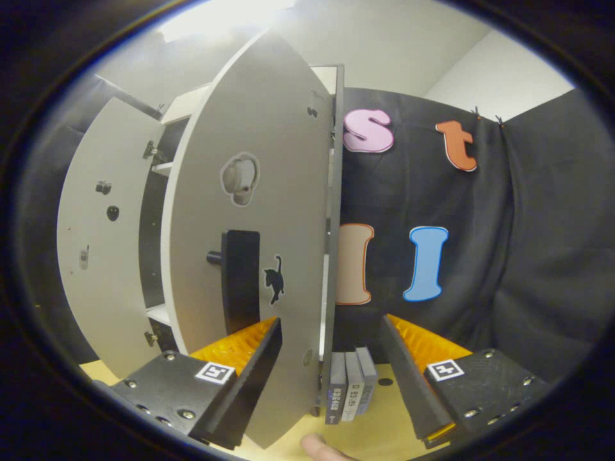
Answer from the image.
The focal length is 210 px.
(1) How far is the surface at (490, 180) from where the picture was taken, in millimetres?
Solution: 592 millimetres
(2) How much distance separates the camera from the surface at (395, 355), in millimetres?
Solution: 96 millimetres
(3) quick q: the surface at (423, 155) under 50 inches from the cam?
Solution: yes
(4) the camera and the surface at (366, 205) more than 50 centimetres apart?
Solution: yes
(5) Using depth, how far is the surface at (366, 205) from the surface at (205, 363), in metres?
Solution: 0.684 metres
